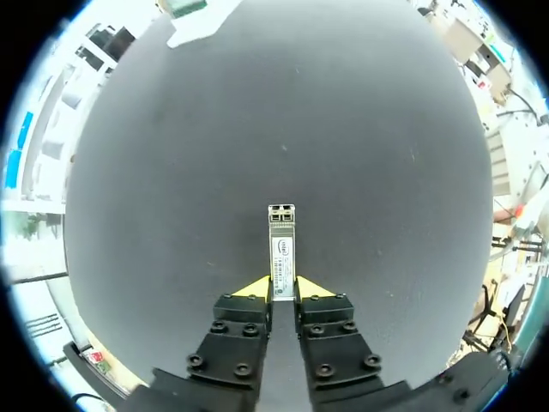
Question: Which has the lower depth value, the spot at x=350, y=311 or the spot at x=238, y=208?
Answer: The spot at x=350, y=311.

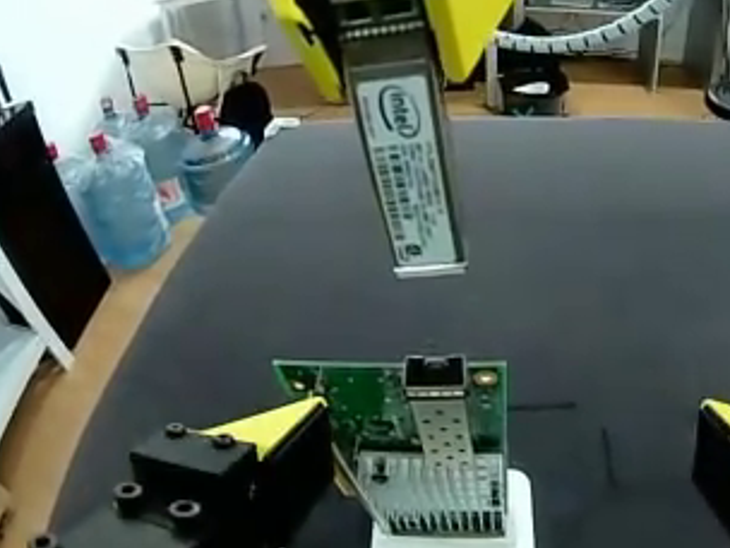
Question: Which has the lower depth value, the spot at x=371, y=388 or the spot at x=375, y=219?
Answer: The spot at x=371, y=388.

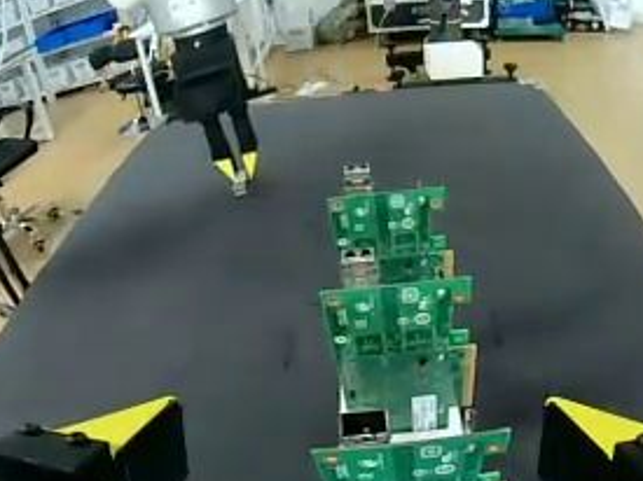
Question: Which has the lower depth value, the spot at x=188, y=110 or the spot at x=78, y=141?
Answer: The spot at x=188, y=110.

